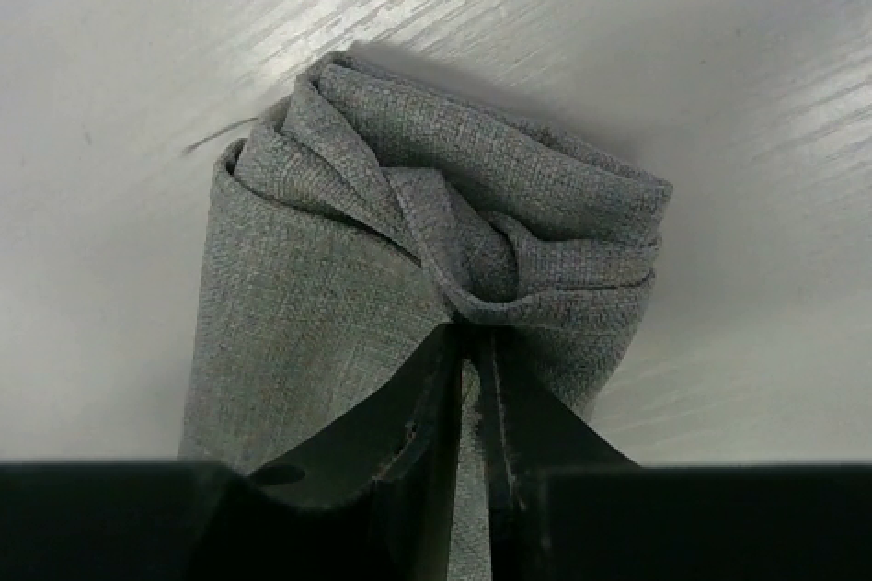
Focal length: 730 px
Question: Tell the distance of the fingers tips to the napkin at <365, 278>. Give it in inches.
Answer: Estimated at 1.0 inches.

